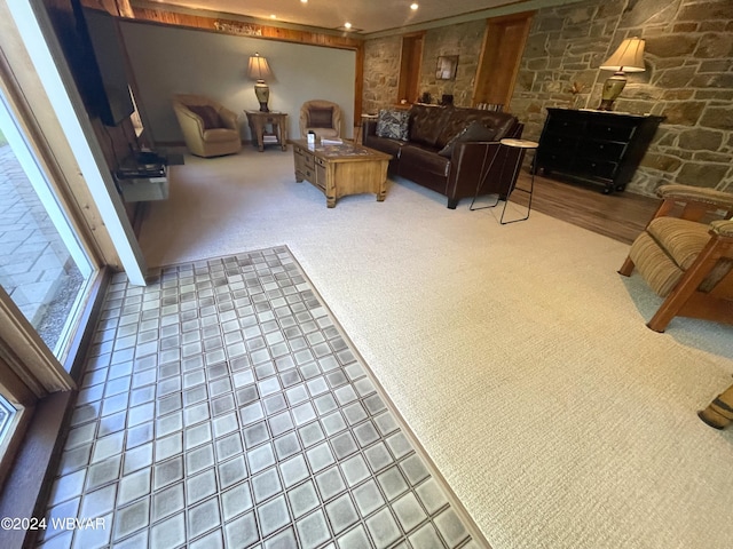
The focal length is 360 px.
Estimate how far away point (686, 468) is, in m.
1.365
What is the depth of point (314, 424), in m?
1.419
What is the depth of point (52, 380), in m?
1.409
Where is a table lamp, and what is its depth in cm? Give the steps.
Position in the image: (621, 68)
Endpoints: (600, 110), (637, 38)
Size in pixels = sqrt((637 - 600)^2 + (110 - 38)^2) = 81 px
True size: about 74.2 cm
Distance from the camera = focal length * true size / size in pixels = 360 * 74.2 / 81 = 329.8 cm
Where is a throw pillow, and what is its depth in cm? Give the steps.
Position in the image: (469, 135)
Endpoints: (438, 151), (493, 128)
Size in pixels = sqrt((493 - 438)^2 + (151 - 128)^2) = 60 px
True size: about 48.2 cm
Distance from the camera = focal length * true size / size in pixels = 360 * 48.2 / 60 = 289.2 cm
